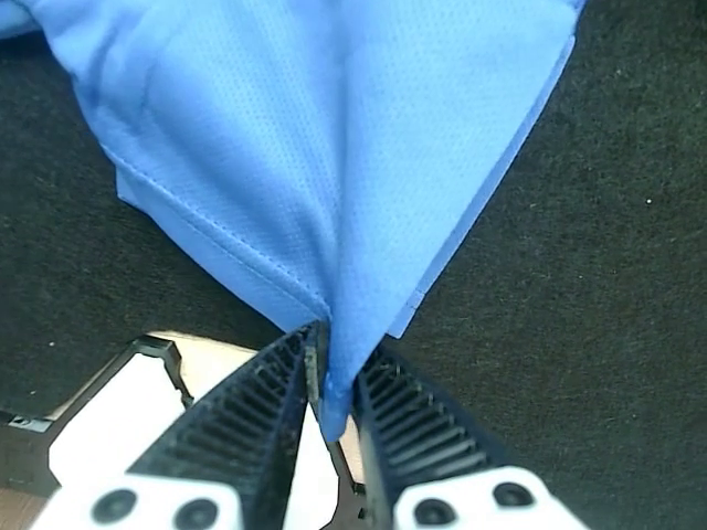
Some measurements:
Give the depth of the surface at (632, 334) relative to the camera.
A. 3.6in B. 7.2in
B.
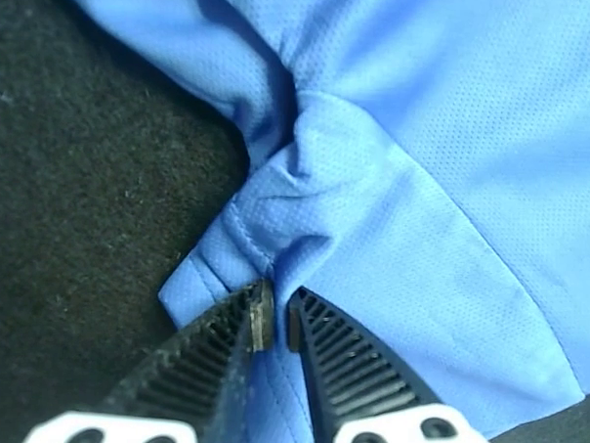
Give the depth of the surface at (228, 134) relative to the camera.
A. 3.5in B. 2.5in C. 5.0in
C.
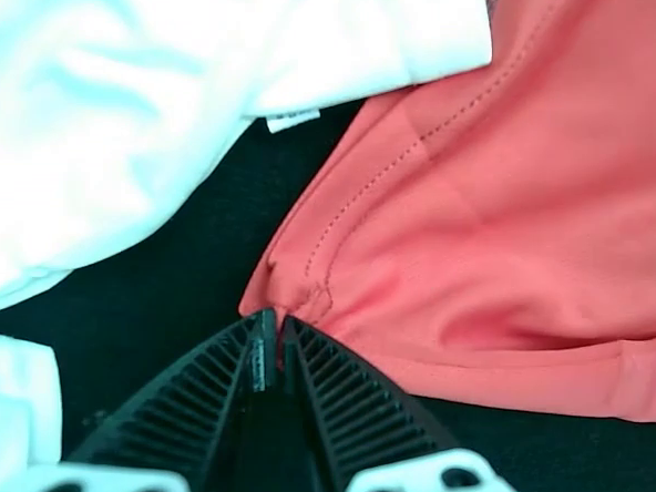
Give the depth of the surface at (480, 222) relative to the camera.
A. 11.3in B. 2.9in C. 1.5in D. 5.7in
D.
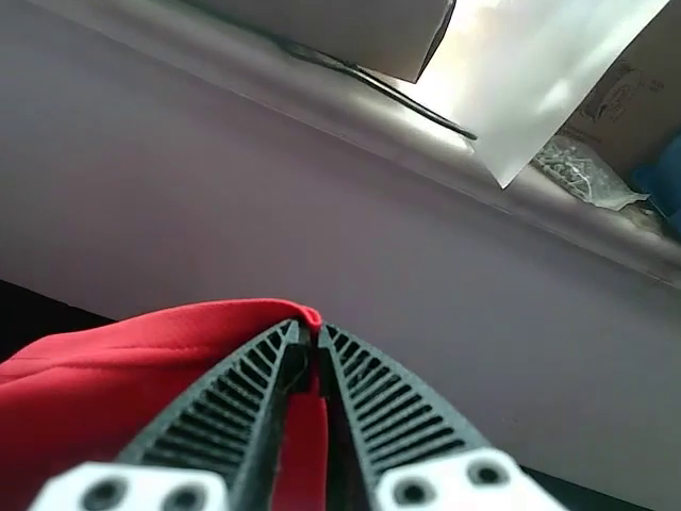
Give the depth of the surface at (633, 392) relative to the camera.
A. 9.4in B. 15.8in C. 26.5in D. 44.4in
B.
